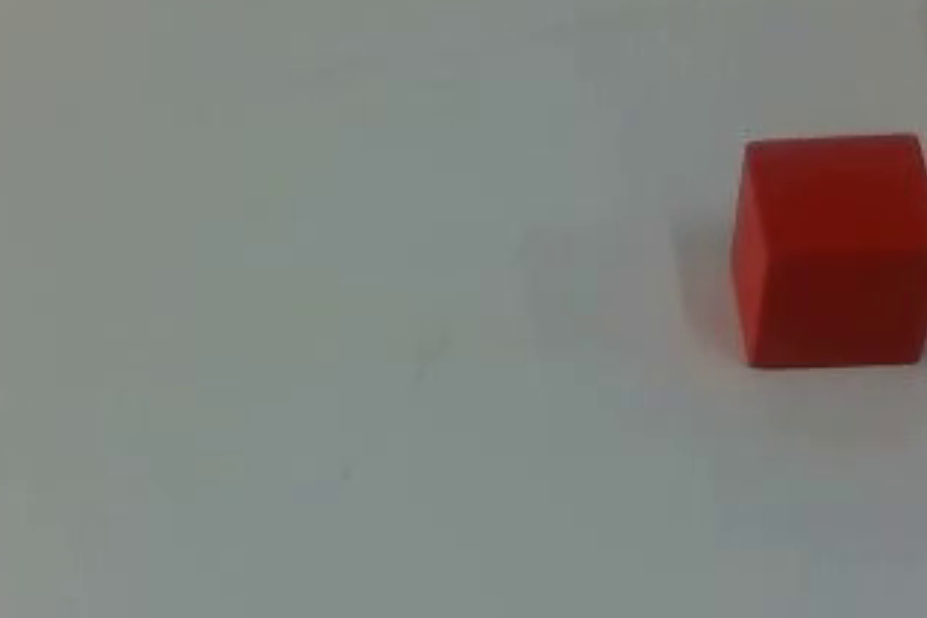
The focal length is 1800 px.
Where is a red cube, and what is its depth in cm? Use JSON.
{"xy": [840, 245], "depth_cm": 50.1}
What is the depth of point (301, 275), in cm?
57.8
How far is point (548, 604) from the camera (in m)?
0.487
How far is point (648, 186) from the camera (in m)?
0.597
